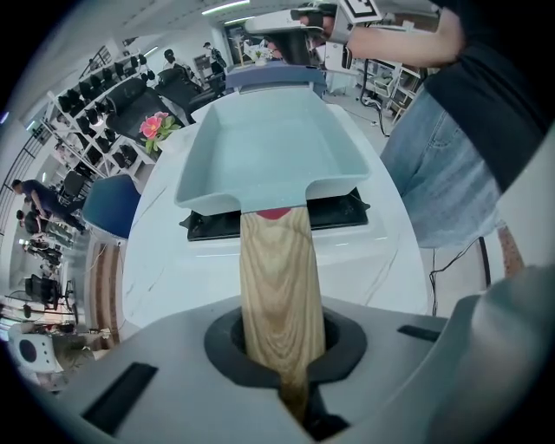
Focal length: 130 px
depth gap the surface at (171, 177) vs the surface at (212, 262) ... 4 inches
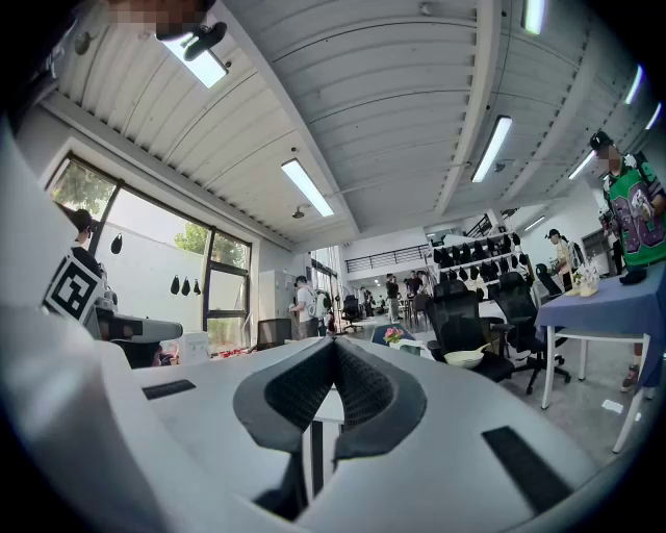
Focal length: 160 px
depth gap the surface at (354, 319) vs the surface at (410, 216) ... 53 inches
